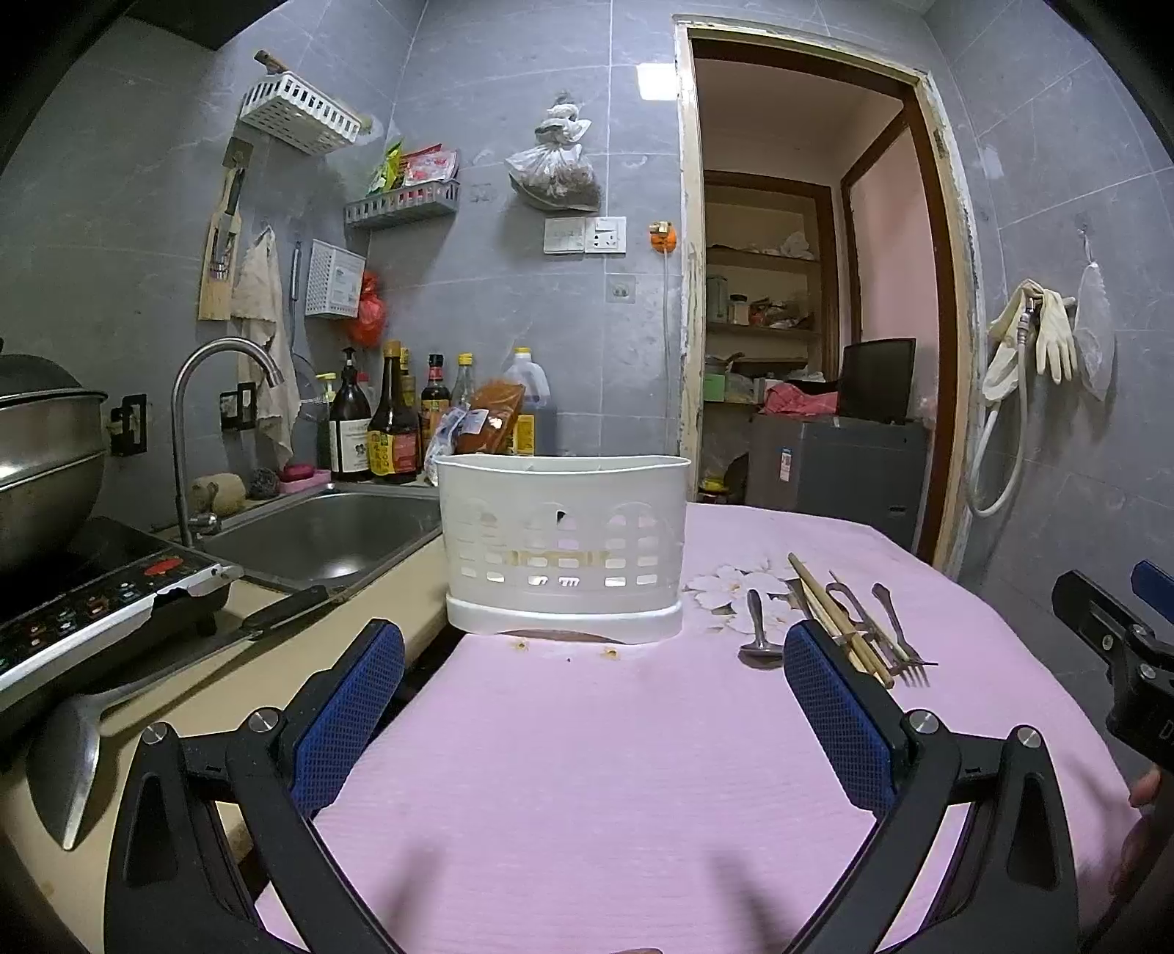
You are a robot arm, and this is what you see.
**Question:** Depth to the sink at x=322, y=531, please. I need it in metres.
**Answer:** approximately 0.694 m

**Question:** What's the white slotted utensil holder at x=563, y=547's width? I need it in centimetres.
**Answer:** approximately 17.7 cm

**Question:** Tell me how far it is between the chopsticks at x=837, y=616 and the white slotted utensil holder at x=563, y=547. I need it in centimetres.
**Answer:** approximately 24.2 cm

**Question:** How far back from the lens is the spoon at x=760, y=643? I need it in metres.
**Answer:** approximately 0.300 m

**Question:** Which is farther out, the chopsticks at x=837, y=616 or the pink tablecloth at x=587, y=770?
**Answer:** the chopsticks

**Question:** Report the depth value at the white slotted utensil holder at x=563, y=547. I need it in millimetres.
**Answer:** approximately 304 mm

